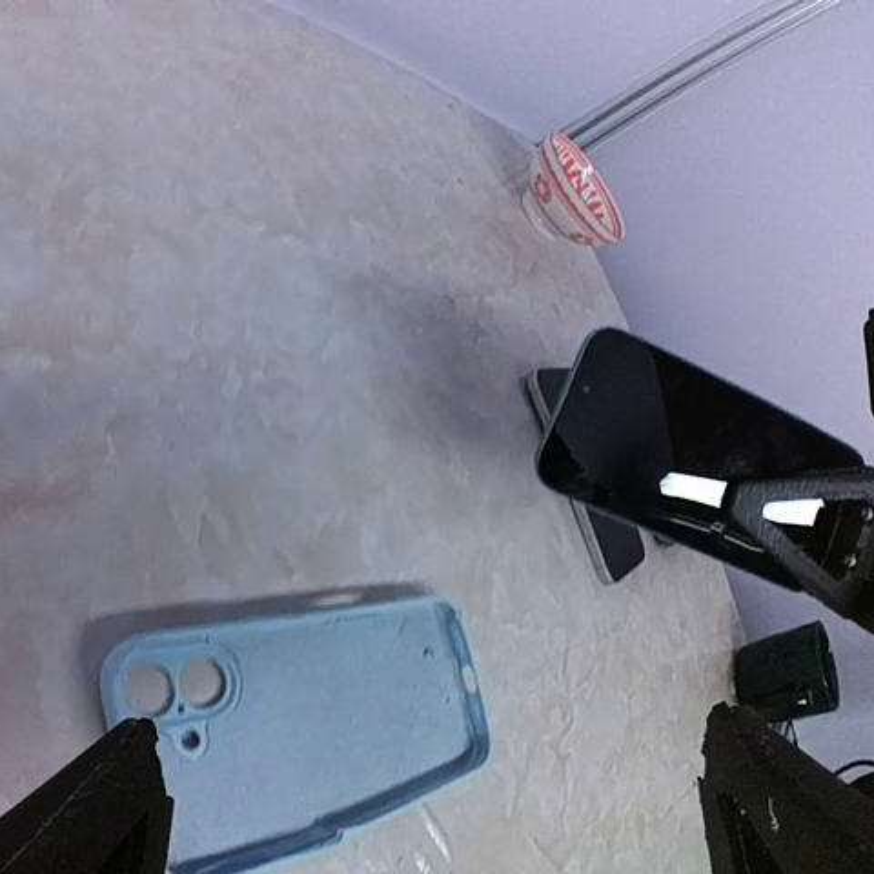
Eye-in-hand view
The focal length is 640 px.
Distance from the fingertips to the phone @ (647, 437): 18 centimeters.
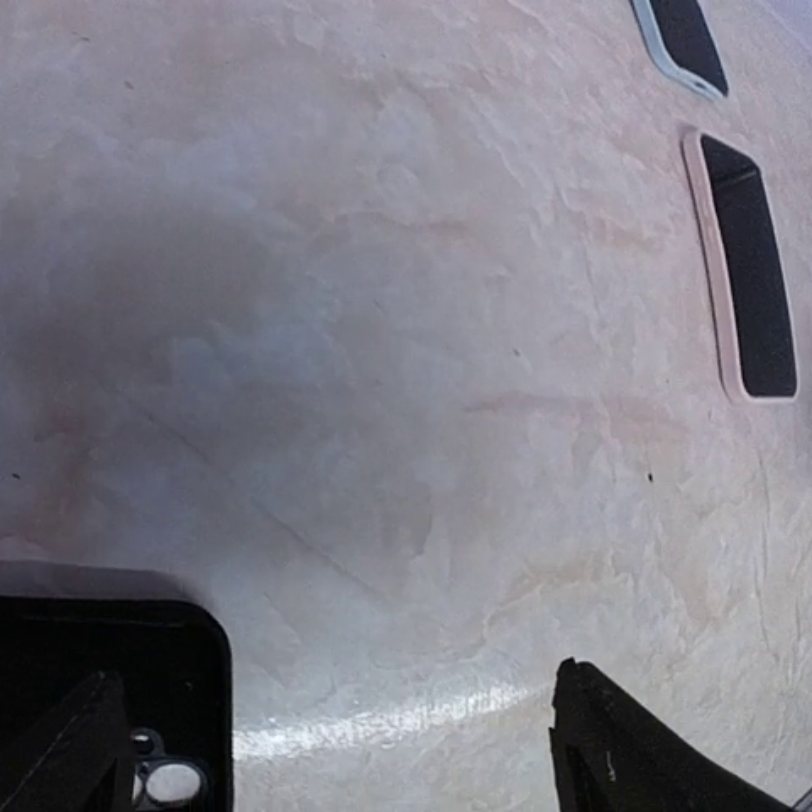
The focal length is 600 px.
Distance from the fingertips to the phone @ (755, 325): 29 centimeters.
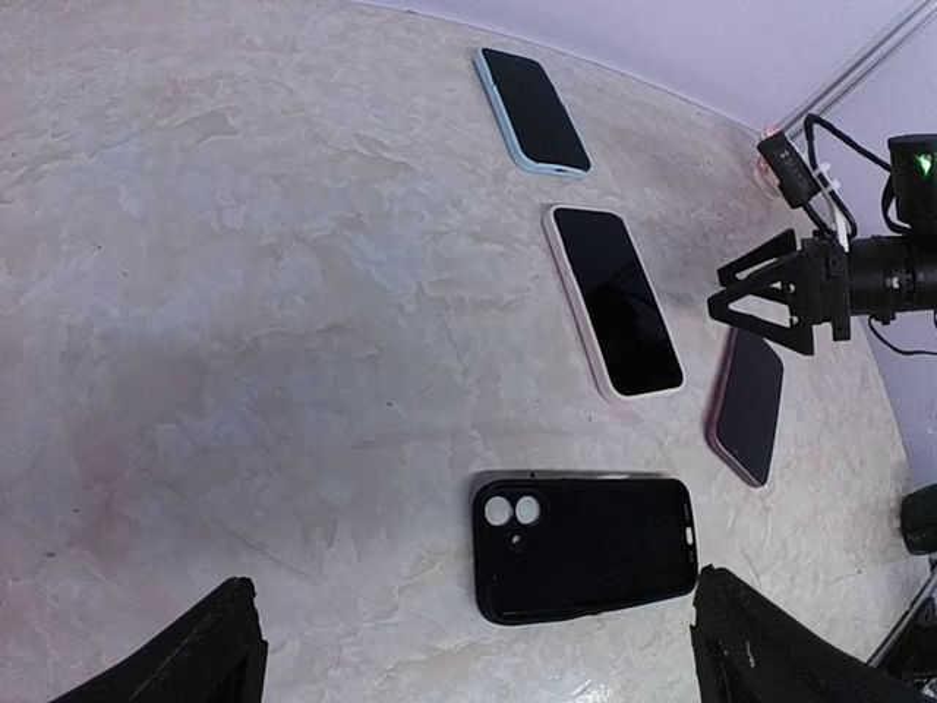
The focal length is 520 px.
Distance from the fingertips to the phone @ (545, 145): 37 centimeters.
